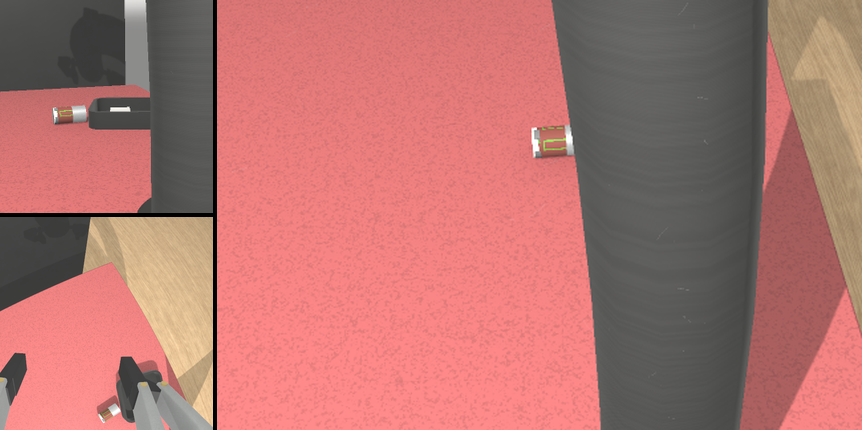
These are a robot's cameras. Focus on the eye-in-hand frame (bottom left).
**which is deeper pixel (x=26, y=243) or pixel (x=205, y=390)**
pixel (x=205, y=390)

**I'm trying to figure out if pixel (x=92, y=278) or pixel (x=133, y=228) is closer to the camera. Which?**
pixel (x=92, y=278)

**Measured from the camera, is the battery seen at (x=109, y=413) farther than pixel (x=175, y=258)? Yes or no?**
no

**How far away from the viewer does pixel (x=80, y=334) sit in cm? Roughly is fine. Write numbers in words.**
forty-five centimetres

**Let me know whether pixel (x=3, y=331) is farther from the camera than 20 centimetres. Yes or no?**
yes

